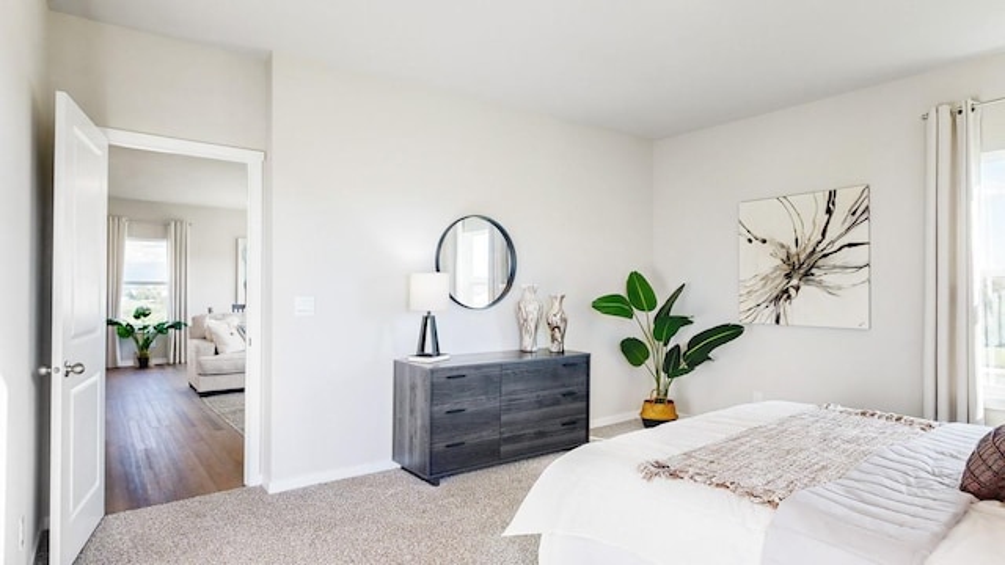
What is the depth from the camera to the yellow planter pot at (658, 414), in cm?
474.6
